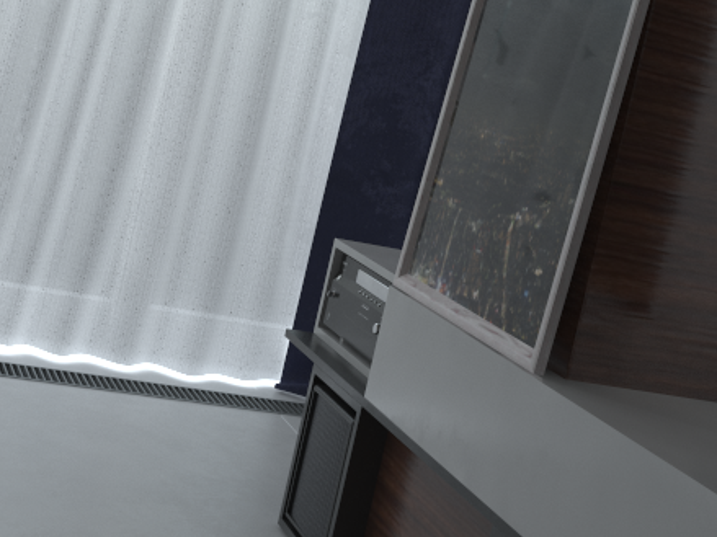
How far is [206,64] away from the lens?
3.37 m

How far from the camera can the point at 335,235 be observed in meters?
3.59

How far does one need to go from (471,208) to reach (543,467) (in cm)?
48

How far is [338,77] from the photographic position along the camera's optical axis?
353 centimetres

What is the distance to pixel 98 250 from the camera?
3.37 metres

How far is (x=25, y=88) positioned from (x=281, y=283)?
808 mm

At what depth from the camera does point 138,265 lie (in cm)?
343

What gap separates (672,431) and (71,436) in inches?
57.4

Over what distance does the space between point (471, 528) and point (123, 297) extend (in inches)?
60.8

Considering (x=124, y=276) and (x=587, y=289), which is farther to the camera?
(x=124, y=276)

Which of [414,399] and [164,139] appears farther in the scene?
[164,139]

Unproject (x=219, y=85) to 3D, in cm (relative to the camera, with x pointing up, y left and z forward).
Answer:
(44, 33, 344)

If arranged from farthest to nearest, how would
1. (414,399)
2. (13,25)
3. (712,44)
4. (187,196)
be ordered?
(187,196) > (13,25) > (414,399) > (712,44)

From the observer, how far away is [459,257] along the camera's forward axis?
7.14 ft

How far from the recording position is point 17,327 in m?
3.36

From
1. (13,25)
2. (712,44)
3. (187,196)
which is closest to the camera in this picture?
(712,44)

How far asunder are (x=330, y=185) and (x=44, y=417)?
97 cm

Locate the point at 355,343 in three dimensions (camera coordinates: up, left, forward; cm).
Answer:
(-13, 1, 261)

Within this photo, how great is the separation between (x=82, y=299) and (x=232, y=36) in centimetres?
72

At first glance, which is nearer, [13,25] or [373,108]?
[13,25]

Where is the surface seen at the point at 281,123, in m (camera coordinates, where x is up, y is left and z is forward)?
(0.35, 0.19, 3.51)

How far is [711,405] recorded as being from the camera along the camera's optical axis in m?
1.98

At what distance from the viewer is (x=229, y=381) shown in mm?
3601
